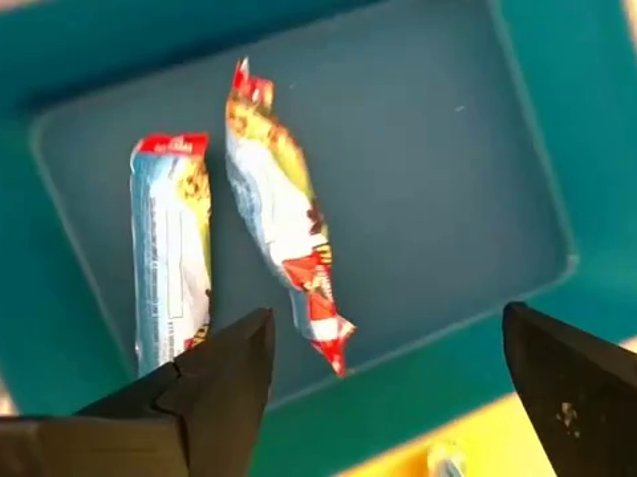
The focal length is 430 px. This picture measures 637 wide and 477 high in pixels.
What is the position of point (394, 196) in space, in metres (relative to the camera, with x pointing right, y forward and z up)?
(0.039, 0.214, 0.021)

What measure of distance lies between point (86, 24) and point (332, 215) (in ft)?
0.401

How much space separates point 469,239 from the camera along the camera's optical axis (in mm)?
218

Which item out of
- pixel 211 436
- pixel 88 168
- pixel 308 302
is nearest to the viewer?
pixel 211 436

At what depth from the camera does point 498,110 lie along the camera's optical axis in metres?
0.217

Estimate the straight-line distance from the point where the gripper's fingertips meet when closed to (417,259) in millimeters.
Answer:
114

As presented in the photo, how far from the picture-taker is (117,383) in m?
0.196

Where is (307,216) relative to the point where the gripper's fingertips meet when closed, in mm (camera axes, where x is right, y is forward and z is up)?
(-22, 73, 29)

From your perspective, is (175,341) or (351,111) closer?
(175,341)

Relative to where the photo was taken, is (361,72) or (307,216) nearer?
(307,216)

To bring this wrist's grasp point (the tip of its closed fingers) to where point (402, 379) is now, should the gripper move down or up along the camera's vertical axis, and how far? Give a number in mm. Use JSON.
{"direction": "down", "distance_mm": 46}

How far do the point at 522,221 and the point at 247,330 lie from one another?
7.13 inches

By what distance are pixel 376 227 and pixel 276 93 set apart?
0.264 ft

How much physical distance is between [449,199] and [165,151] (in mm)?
136

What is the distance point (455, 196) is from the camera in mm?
217

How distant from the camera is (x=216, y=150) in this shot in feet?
0.675

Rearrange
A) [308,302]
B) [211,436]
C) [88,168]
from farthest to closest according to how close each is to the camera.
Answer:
[88,168] → [308,302] → [211,436]

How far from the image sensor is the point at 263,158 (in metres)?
0.177

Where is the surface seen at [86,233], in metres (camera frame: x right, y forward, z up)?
(-0.106, 0.204, 0.002)

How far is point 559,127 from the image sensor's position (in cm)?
20.2

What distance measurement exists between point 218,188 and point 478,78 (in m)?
0.142

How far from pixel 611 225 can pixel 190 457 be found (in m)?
0.206

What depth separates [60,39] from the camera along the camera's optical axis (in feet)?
0.507

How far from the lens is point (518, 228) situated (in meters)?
0.220

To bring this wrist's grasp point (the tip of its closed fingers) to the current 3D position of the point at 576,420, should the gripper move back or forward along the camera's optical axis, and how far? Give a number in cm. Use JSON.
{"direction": "back", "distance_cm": 3.4}

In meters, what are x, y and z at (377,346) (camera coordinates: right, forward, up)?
(0.030, 0.217, -0.055)
